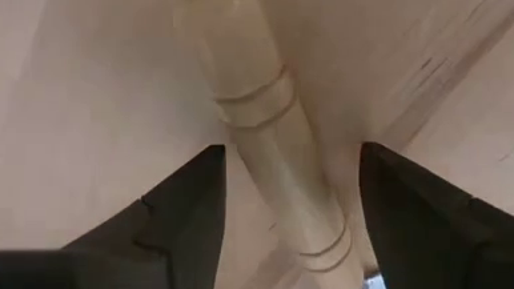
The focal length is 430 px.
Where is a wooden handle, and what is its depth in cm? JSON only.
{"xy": [221, 23], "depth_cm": 8.7}
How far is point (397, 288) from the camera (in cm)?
8.5
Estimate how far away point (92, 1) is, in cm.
9.4
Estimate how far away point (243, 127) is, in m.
0.096
